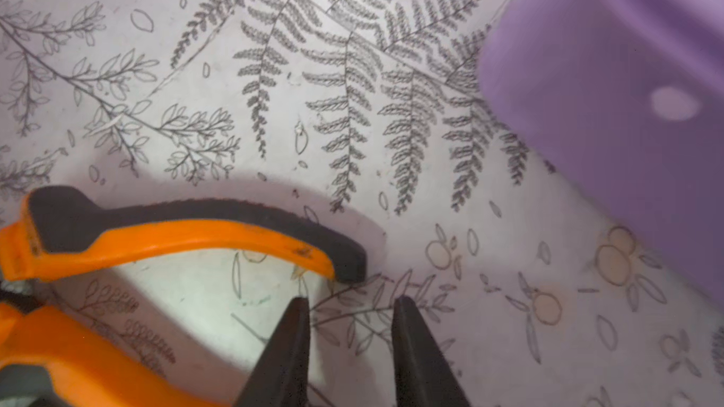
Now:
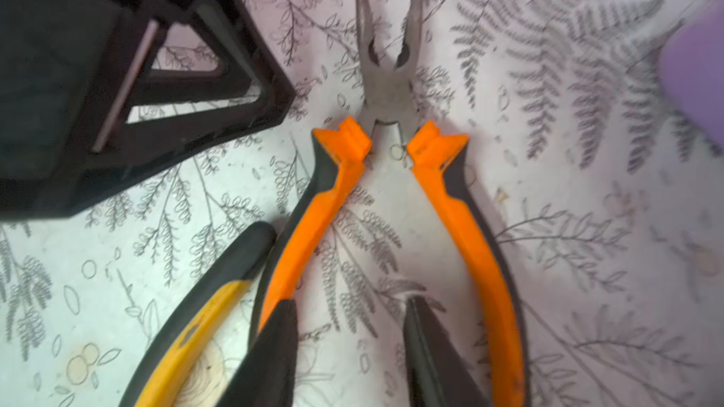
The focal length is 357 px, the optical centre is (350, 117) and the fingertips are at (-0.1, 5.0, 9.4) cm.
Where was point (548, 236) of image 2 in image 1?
[359, 310]
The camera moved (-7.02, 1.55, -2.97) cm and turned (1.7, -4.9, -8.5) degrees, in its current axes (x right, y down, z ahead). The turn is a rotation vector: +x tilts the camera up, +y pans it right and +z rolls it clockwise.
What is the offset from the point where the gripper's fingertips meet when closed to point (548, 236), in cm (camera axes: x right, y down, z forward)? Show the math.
Same point in image 1: (359, 310)
Lens distortion: small
With the camera's turn undone = (359, 310) rotated by (-1.7, 4.9, 8.5) degrees = (360, 326)
Parallax in x = 360 - 548 = -188 px
Pixels from centre = 360 - 350 = 10 px
Depth = (focal length × move right - pixels from centre × move ahead) / parallax = (357 × (-7.02) - 10 × (-2.97)) / (-188) = (-2506.14 - (-29.7)) / (-188) = -2476.44 / (-188) = 13.2 cm
Right of the camera ≈ 7.3 cm
Down from the camera ≈ 4.1 cm
From the fingertips = (right, down, depth) - fingertips = (7.3, 4.1, 13.2) - (-0.1, 5.0, 9.4) = (7.4, -0.9, 3.8) cm
If I closed now, would that point be between the fingertips? no
